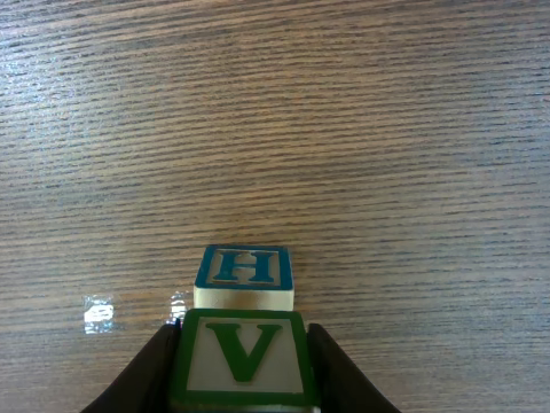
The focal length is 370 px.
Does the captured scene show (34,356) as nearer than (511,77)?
No

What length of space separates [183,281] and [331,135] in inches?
3.01

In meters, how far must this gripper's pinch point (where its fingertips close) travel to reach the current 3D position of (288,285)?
0.023

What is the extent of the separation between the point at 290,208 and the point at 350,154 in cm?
2.7

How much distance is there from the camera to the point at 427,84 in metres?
0.122

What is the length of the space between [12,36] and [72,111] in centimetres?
2.8

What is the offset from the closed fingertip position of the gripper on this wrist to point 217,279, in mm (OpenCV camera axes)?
(-9, -13, 16)

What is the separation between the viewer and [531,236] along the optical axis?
0.469 feet

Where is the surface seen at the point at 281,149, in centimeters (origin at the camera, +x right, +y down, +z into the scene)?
(0.2, -1.9, 12.6)

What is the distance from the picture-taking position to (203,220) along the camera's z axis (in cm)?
13.3

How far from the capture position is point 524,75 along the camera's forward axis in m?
0.123

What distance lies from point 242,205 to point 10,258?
0.091 m

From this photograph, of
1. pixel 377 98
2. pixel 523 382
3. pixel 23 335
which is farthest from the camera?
pixel 523 382

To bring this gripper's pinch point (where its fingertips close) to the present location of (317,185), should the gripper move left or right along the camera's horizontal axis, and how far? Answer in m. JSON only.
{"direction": "right", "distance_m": 0.023}

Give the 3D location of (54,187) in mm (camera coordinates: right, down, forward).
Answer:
(-78, -7, 125)

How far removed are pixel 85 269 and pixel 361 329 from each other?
0.111m

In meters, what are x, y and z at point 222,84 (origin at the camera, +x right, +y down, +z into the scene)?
(-0.017, -0.039, 0.118)

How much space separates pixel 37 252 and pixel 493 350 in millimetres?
186

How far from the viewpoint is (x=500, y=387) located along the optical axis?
167 millimetres

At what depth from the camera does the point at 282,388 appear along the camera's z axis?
7.5 cm

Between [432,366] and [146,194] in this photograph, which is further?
[432,366]

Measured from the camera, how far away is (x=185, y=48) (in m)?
0.113

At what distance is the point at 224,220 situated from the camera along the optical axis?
0.436ft

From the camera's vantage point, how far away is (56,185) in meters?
0.125

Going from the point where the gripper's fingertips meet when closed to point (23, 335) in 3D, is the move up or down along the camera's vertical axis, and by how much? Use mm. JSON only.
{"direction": "down", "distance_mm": 19}

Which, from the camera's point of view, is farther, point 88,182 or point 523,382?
point 523,382

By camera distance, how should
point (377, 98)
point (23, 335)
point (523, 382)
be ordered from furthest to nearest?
point (523, 382), point (23, 335), point (377, 98)
